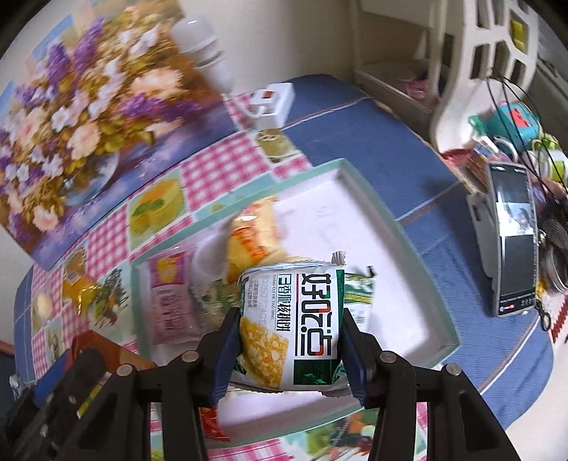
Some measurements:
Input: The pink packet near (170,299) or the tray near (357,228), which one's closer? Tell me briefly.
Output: The pink packet, it seems.
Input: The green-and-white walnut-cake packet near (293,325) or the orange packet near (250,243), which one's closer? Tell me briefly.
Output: The green-and-white walnut-cake packet, it seems.
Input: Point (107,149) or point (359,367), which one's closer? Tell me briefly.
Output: Point (359,367), it seems.
